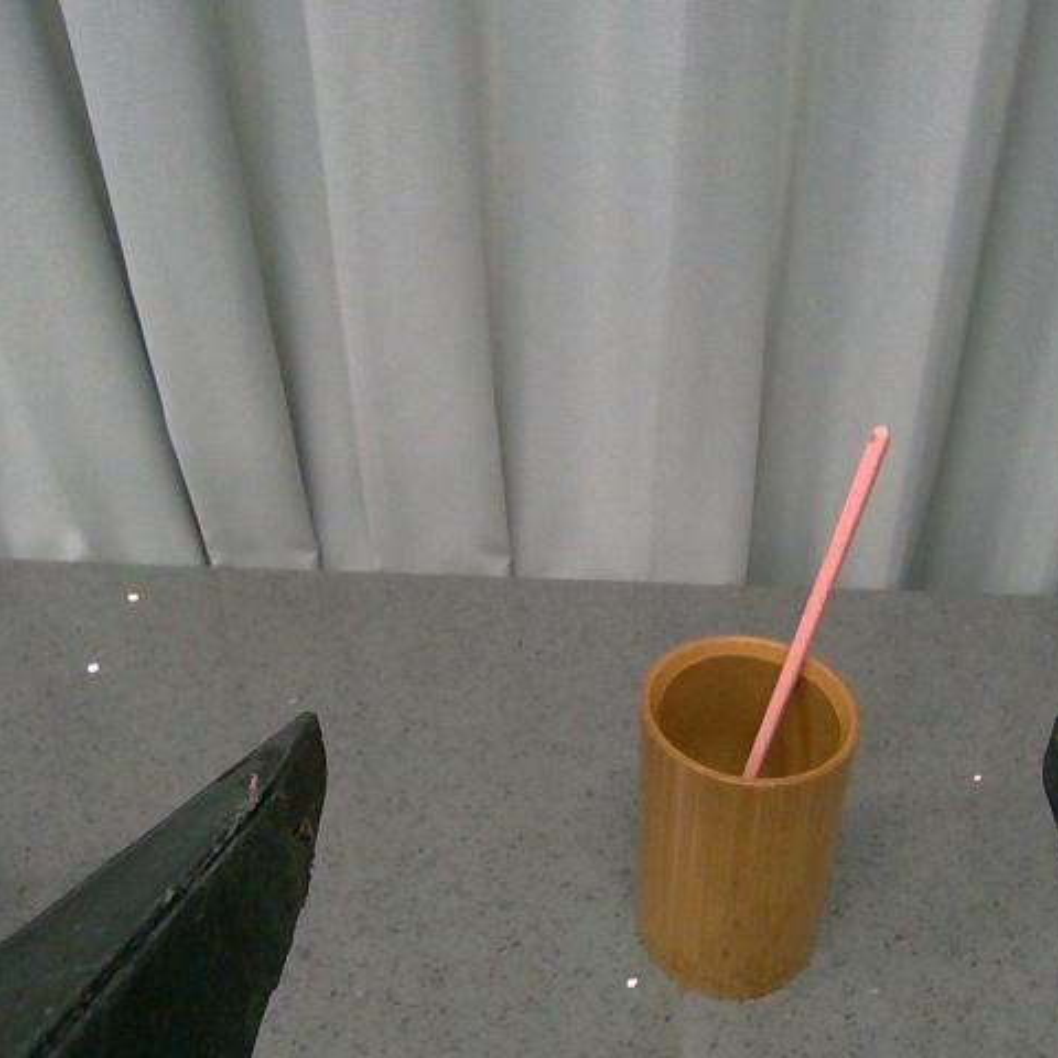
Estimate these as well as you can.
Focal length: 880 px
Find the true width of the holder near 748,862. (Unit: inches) 2.9in
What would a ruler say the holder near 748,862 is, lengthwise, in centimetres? 14.8cm
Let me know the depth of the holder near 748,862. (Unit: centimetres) 31.6cm
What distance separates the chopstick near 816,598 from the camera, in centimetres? 34.5cm
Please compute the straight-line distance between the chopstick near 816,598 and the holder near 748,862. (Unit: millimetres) 103mm
